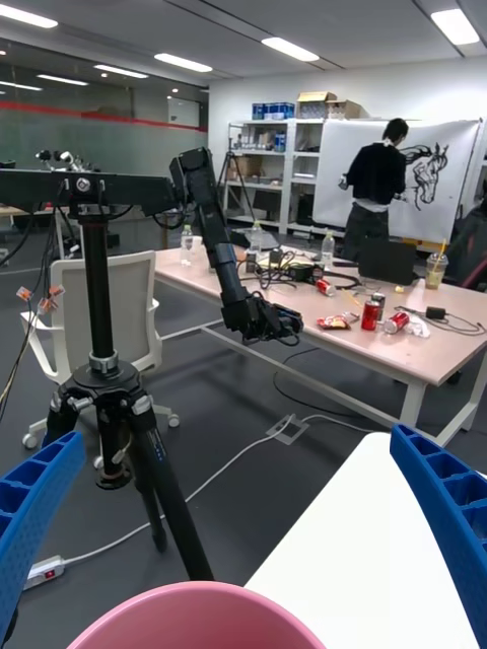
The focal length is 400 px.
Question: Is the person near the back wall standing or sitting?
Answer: Standing.

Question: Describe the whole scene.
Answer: This is an office or lab with a dark floor, where a black robot arm is mounted on a tripod beside a long table cluttered with cans, bottles and cables. At the back, a person in dark clothes is by a white sheet with a black horse picture on it, next to metal shelves holding boxes. Blue gripper fingers show at both sides of the view, with a round pink container and a white surface in the foreground.

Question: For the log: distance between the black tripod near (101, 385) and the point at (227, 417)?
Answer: About 1.58 metres

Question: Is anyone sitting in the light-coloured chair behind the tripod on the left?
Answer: No, it's empty.

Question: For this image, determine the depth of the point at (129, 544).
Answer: About 1.41 metres

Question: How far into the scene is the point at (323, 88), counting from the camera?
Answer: About 6.53 metres

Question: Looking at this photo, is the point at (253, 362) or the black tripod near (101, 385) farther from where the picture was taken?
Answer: The point at (253, 362)

